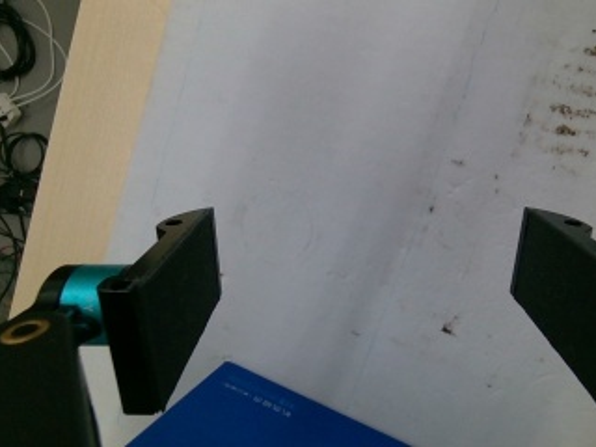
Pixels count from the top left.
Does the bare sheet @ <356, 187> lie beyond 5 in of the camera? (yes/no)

Yes.

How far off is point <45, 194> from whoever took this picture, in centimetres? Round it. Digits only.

34

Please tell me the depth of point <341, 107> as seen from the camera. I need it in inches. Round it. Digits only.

10

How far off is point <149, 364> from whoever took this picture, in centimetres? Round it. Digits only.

8

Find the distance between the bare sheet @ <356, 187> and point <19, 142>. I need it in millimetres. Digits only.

1182

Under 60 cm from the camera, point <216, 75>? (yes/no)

Yes.

